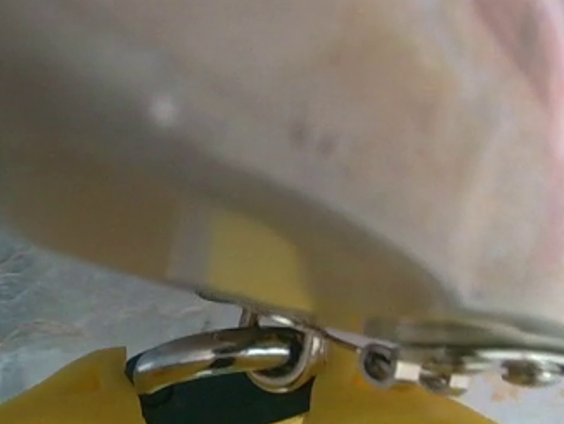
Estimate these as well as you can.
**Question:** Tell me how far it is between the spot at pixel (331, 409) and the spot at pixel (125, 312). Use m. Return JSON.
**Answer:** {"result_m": 0.156}

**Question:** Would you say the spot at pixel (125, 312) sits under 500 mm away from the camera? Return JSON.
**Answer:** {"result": true}

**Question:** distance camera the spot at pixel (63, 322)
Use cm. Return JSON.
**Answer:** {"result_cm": 20.0}

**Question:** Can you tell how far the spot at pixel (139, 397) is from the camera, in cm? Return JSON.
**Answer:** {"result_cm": 8.0}

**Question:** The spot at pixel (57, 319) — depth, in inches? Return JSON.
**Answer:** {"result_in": 7.8}

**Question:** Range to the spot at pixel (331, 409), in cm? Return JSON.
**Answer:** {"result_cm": 7.8}

